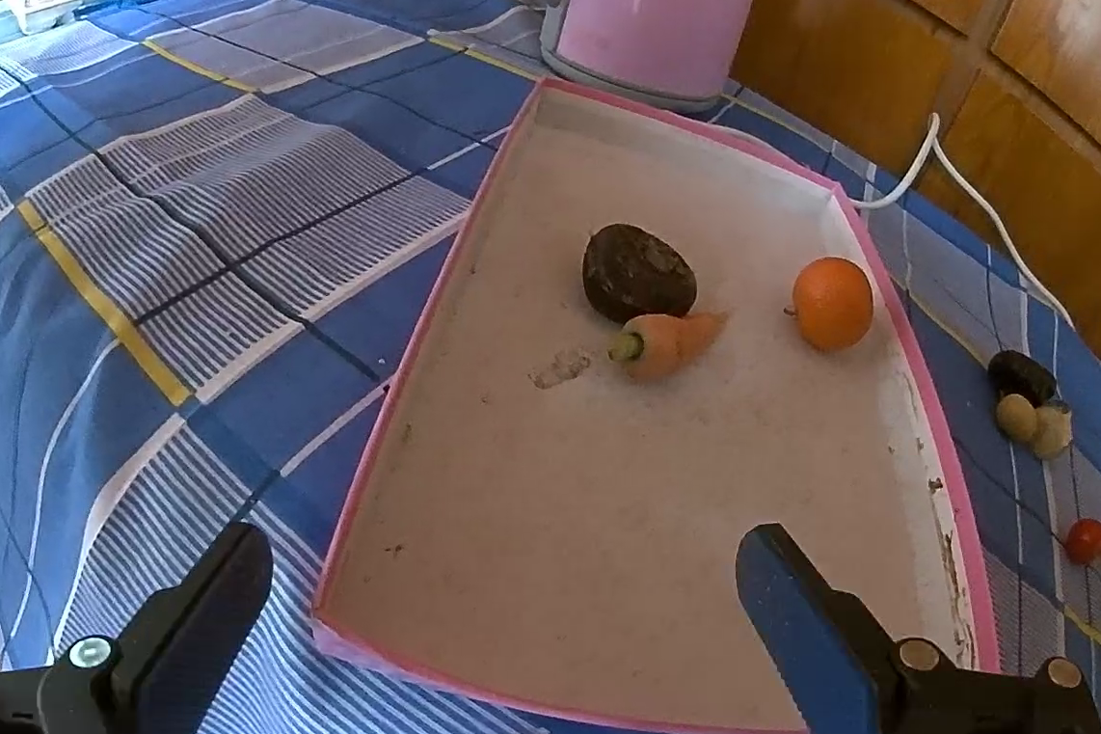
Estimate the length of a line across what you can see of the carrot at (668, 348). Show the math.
Physical size ~ 1.9 cm
Endpoints: (667, 316), (669, 374)
Size in the image = sqrt((669 - 667)**2 + (374 - 316)**2) = 58 px
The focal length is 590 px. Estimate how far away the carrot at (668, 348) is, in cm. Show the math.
Distance from the camera = focal length * physical size / size in the image = 590 * 1.9 / 58 = 19.3 cm
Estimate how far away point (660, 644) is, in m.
0.138
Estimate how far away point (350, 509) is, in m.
0.118
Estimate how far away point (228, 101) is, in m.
0.297
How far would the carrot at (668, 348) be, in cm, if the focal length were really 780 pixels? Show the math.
Distance from the camera = focal length * physical size / size in the image = 780 * 1.9 / 58 = 25.6 cm
